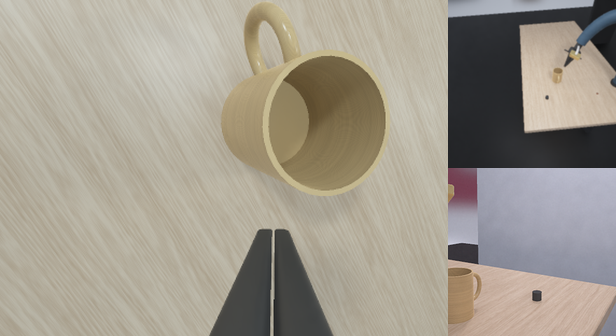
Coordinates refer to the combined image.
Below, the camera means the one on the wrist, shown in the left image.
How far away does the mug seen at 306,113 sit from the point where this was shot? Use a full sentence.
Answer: The mug seen at 306,113 is at a depth of 25.0 centimeters.
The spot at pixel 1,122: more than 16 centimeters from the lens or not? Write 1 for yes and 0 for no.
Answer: 1
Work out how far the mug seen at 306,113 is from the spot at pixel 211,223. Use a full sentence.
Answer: The spot at pixel 211,223 lies at a distance from the mug seen at 306,113 of about 11.5 centimeters.
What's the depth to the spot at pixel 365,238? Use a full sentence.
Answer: In camera coordinates, the spot at pixel 365,238 has a depth of 28.5 centimeters.
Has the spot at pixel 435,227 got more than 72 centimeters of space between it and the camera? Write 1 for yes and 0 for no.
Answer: 0
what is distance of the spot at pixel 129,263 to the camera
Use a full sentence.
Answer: The spot at pixel 129,263 appears at a camera distance of 24.3 centimeters.
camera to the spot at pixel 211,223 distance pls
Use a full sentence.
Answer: Relative to the camera, the spot at pixel 211,223 sits at a depth of 25.2 centimeters.
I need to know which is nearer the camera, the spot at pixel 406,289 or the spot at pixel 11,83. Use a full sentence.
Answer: Of the spot at pixel 406,289 and the spot at pixel 11,83, the one in front from the camera's view is the spot at pixel 11,83.
